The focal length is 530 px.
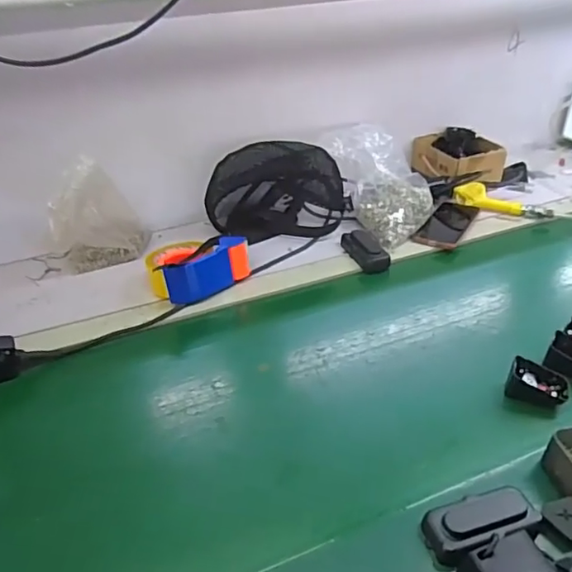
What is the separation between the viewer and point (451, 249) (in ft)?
3.03

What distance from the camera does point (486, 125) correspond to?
1218 millimetres

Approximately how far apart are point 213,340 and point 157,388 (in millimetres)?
115

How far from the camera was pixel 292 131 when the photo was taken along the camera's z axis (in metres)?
1.14

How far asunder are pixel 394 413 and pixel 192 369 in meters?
0.33

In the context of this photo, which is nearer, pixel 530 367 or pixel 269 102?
pixel 530 367

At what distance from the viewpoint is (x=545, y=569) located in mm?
404

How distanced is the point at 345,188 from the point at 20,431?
678 millimetres

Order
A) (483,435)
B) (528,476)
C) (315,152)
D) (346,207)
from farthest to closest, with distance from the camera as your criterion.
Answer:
(346,207) → (315,152) → (483,435) → (528,476)

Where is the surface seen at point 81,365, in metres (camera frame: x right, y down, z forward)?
(-0.279, 0.110, 0.711)

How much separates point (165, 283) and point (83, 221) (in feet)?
0.60

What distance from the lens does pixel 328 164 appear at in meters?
0.94

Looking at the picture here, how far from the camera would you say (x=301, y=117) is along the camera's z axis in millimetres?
1128

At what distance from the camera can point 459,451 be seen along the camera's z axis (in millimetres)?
586

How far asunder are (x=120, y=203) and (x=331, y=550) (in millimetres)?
642

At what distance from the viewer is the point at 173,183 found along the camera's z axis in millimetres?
1073

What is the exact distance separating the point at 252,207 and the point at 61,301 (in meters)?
0.39

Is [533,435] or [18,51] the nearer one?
[533,435]

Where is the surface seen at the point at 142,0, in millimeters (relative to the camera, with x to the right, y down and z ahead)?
(-219, -431, 843)

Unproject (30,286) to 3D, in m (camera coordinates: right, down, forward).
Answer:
(-0.404, 0.002, 0.836)

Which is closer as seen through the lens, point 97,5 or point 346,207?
point 97,5

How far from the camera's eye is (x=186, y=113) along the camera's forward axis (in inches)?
40.94

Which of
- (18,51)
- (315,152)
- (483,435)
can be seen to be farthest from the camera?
(315,152)
